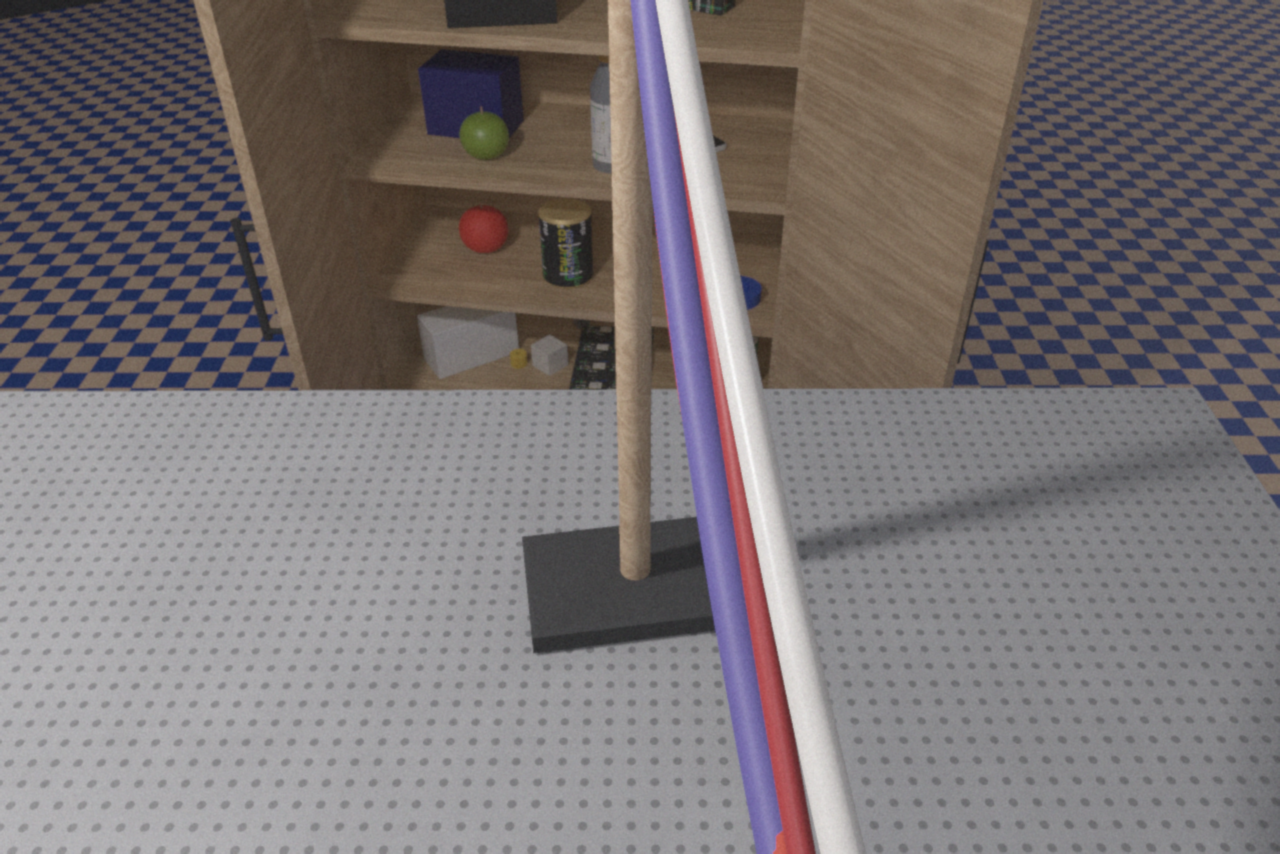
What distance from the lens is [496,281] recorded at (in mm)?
1508

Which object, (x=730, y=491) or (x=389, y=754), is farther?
(x=389, y=754)

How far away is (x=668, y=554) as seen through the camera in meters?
0.510

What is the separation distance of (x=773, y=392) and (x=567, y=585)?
20.6cm

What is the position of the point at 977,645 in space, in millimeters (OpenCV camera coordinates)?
(158, 103, 485)

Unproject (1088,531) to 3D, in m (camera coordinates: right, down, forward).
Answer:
(0.235, 0.055, 0.542)

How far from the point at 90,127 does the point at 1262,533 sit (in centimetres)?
259.1

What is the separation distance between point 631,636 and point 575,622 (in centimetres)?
2.8

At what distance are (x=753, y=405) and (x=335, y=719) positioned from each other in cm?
31.2

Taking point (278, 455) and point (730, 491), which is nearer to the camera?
point (730, 491)

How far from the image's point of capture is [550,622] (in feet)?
1.565

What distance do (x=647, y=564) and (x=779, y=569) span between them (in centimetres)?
29.2

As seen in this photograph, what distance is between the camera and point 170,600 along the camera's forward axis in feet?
1.665

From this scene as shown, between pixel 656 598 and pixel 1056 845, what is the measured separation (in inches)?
7.68

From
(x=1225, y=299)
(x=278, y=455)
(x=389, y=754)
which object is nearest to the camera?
(x=389, y=754)

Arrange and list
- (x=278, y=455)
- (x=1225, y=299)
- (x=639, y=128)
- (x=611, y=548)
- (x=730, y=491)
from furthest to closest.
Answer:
(x=1225, y=299) → (x=278, y=455) → (x=611, y=548) → (x=639, y=128) → (x=730, y=491)

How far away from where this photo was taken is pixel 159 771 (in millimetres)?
435

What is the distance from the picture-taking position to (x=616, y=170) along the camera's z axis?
0.364 m

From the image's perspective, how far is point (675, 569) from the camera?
502mm

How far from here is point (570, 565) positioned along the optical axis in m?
0.504

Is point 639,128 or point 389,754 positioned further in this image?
point 389,754

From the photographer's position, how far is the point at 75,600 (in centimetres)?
50.8

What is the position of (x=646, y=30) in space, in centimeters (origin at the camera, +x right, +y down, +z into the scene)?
(0.2, -11.0, 28.8)
